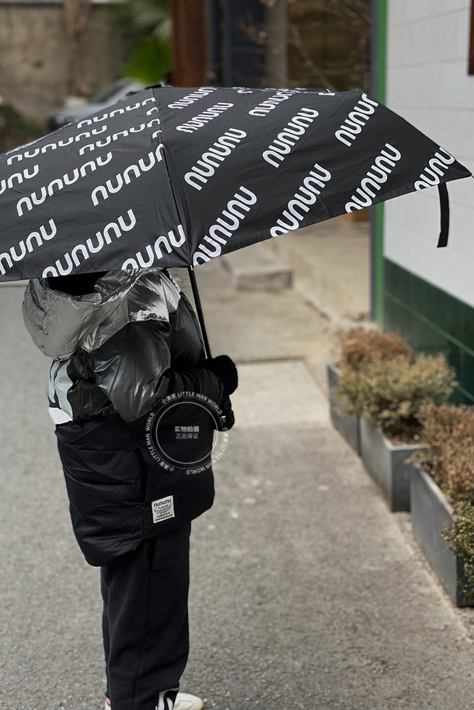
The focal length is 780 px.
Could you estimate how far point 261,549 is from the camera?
10.7ft

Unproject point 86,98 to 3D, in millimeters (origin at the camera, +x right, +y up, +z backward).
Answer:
(-4173, 7101, -21672)

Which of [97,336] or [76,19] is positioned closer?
[97,336]

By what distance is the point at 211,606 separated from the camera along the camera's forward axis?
2.90 meters

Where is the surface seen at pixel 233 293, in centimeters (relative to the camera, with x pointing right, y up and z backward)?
(-4, 63, -797)

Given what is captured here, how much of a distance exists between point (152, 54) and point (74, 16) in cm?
729

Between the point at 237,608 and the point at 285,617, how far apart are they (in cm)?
18

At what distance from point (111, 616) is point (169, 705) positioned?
0.32 meters

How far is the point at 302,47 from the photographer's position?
1039 centimetres

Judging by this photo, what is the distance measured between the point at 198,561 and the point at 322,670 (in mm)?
818

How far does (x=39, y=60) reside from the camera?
2220 cm

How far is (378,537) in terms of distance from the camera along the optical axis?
331 cm

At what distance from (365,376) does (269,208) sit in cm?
213

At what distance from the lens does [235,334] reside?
21.1 ft

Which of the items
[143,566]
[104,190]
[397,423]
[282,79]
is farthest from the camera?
[282,79]

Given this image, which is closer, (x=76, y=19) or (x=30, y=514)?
(x=30, y=514)

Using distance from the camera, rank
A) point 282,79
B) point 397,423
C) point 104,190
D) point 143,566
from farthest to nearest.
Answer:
point 282,79
point 397,423
point 143,566
point 104,190

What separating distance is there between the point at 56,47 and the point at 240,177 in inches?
890

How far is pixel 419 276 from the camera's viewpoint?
14.5 ft

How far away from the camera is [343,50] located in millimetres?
11055

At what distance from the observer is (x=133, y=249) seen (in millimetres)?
1627

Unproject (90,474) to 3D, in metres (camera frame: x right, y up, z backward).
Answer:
(-0.38, -0.31, -2.02)
